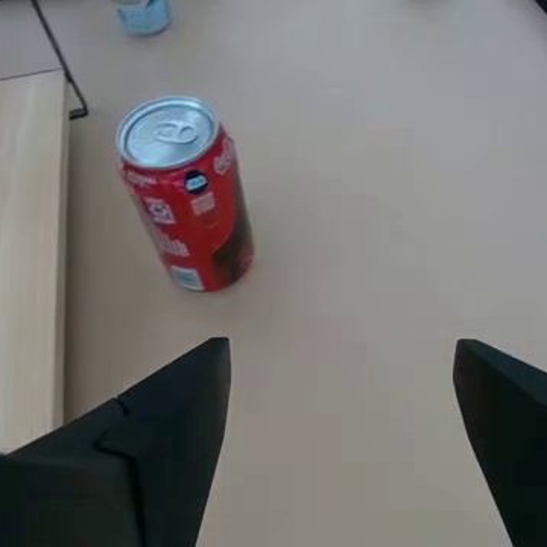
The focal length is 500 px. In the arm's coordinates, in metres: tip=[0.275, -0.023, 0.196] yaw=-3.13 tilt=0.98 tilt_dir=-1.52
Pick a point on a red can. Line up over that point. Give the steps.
Red can: at (187, 195)
Spot straight below the gripper: (339, 516)
Error right in the image ≈ -0.072 m
Error up in the image ≈ 0.133 m
Image right, in the arm's axes = (cos(yaw), sin(yaw)) = (cos(-3.13), sin(-3.13)) = (-1.000, -0.012)
Image up, in the arm's axes = (-sin(yaw), cos(yaw)) = (0.012, -1.000)
Move = error right × image right + error up × image up = -0.072 × (-1.000, -0.012) + 0.133 × (0.012, -1.000) = (0.074, -0.132) m
New position = tip + move = (0.275, -0.023) + (0.074, -0.132) = (0.349, -0.155) m
Distance to move = √(0.074² + (-0.132)²) = 0.151 m
Lined up before the move (within 0.02 m)? 0.151 ≥ 0.02, so no
